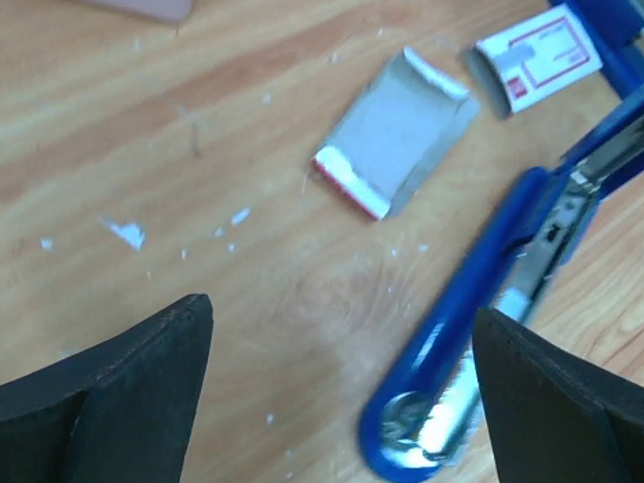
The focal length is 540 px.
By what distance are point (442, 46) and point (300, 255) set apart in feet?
0.431

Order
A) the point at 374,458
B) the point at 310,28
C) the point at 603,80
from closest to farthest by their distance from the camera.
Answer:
the point at 374,458 → the point at 310,28 → the point at 603,80

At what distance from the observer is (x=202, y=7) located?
23.7 cm

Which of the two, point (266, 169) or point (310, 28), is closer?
point (266, 169)

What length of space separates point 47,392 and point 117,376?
1.2 centimetres

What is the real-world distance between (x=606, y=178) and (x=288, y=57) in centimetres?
14.3

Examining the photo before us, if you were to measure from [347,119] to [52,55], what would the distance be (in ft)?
0.397

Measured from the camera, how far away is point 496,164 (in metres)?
0.255

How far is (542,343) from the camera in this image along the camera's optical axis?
111mm

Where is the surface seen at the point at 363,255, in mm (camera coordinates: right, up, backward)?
(18, -6, -226)

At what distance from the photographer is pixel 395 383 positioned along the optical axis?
206mm

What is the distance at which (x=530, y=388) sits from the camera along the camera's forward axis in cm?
10.1

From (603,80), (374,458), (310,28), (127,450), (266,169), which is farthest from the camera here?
(603,80)

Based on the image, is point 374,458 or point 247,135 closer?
point 374,458

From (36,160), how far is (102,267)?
0.156 feet

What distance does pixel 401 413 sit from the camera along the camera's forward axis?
0.200 metres

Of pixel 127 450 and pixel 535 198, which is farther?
pixel 535 198

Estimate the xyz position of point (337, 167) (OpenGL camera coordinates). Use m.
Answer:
(0.007, 0.031, -0.225)

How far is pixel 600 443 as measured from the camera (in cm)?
7.3

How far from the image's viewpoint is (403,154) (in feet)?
0.793

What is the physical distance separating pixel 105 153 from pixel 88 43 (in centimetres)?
4.8

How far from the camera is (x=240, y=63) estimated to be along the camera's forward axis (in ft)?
0.769

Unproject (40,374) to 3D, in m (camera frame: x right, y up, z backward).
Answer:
(-0.047, -0.022, -0.091)
